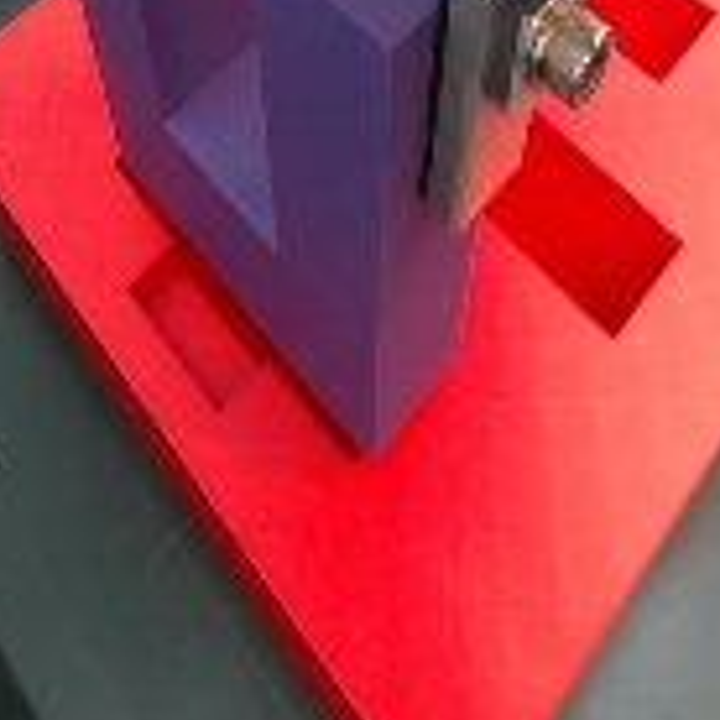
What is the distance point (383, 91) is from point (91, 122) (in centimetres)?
15.6

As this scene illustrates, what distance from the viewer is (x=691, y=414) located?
21.0cm

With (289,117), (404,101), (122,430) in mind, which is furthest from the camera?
(122,430)

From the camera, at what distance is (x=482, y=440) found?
0.681 feet

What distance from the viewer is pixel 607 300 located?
0.885ft

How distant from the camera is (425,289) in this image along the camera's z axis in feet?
0.564

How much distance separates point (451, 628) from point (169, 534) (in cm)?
10.2

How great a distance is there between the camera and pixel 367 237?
14.9cm

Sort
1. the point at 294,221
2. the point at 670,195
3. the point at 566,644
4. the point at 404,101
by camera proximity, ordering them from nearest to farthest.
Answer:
1. the point at 404,101
2. the point at 294,221
3. the point at 566,644
4. the point at 670,195

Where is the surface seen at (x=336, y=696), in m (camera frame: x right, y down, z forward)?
(-0.006, 0.059, 0.196)

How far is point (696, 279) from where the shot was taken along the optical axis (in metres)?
0.225

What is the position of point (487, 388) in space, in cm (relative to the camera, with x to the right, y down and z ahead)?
(3.3, 0.5, 21.3)

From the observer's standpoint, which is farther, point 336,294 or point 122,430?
point 122,430

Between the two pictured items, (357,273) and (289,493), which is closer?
(357,273)

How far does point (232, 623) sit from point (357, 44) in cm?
15.9

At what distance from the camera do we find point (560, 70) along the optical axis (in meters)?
0.116

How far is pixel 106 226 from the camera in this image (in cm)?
23.3

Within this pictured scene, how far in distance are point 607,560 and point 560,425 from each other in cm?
2.7

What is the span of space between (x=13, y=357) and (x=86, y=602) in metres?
0.074

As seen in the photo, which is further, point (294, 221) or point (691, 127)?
point (691, 127)

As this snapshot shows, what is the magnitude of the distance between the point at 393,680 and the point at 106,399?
133 millimetres

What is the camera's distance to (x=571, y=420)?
0.688 feet

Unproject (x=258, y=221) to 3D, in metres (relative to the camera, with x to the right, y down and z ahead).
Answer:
(-0.024, -0.024, 0.189)
